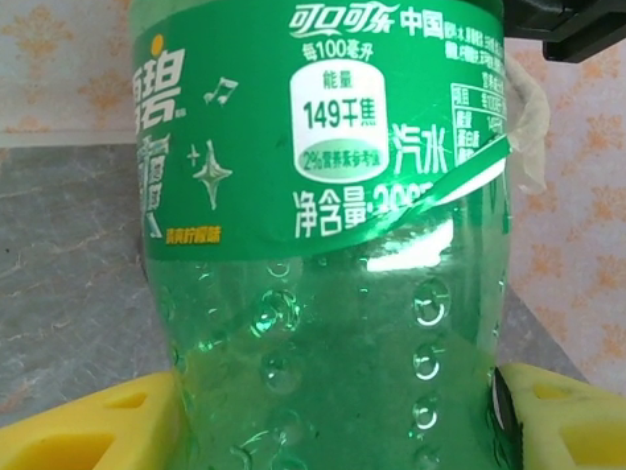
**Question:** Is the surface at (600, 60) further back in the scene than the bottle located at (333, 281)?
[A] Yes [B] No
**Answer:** [A] Yes

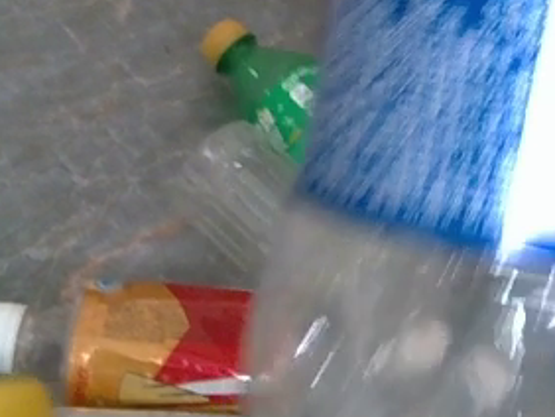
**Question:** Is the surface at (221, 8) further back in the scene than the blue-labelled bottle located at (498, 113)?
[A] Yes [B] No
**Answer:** [A] Yes

